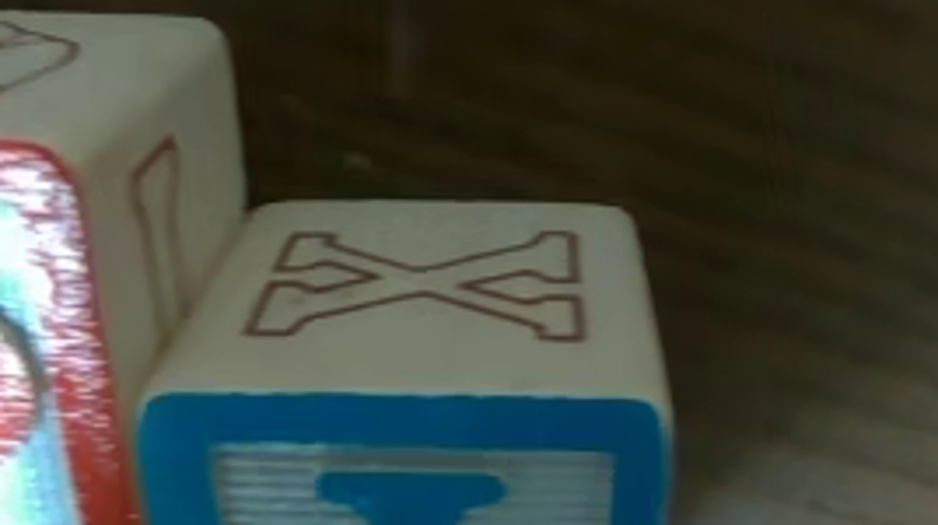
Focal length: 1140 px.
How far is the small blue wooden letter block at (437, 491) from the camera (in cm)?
6.4
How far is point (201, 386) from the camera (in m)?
0.06
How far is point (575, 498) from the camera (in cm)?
6.3
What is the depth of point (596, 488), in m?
0.06
